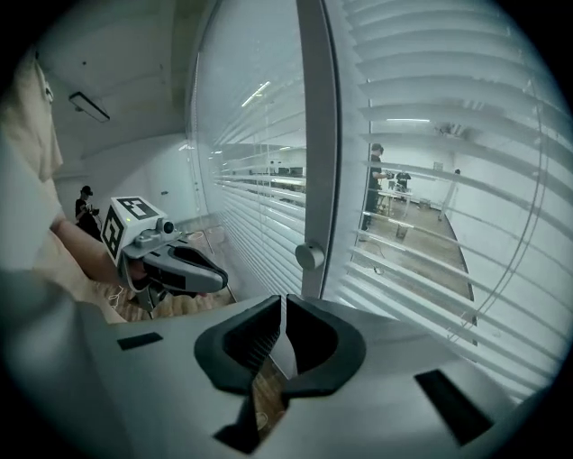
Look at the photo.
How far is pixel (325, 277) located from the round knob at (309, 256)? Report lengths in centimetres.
3.5 cm

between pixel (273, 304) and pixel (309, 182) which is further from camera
Pixel (309, 182)

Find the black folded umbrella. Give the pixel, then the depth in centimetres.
Can't see any black folded umbrella

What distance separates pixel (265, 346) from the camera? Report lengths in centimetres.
7.8 cm

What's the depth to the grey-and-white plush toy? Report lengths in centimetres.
Not in the image

